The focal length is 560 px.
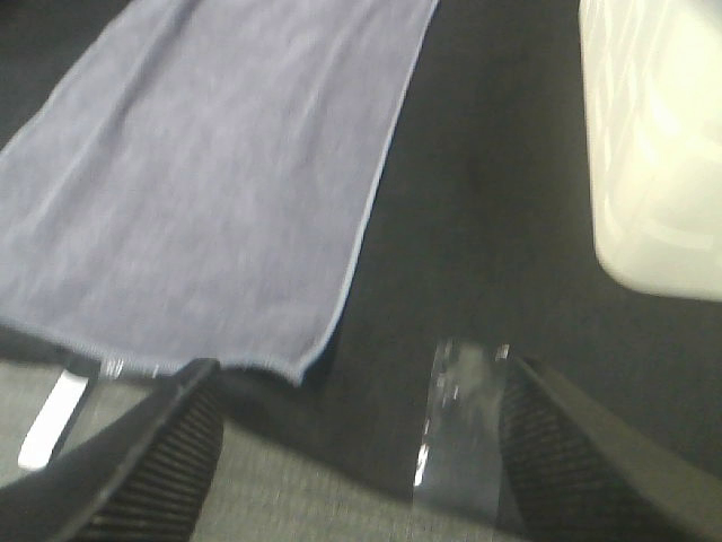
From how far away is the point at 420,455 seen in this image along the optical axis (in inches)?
12.55

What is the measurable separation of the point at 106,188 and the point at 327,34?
24.0cm

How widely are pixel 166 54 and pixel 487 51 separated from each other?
0.953 feet

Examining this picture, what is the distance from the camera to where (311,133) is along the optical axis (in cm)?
45.7

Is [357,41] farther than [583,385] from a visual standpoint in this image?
Yes

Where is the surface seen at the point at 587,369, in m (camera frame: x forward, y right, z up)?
(0.339, 0.135, -0.070)

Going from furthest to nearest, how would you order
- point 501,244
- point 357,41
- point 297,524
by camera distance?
point 357,41 → point 501,244 → point 297,524

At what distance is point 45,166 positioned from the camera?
0.455 meters

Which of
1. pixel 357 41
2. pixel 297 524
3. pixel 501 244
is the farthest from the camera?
pixel 357 41

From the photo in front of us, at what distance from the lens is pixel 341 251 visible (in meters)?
0.395

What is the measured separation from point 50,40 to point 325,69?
0.272m

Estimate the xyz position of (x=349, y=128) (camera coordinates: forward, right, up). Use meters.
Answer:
(0.458, -0.010, 0.100)

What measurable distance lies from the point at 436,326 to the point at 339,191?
13.0cm

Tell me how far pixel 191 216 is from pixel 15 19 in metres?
0.335

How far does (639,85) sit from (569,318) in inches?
5.66

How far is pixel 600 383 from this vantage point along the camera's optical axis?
1.096 ft

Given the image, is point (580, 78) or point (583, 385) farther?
point (580, 78)

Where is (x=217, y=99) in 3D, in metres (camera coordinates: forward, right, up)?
(0.485, -0.123, 0.130)

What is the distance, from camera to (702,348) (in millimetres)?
341

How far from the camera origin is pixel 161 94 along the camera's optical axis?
0.492 meters

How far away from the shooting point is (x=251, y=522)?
1.005 feet

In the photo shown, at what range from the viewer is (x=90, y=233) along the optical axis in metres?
0.415
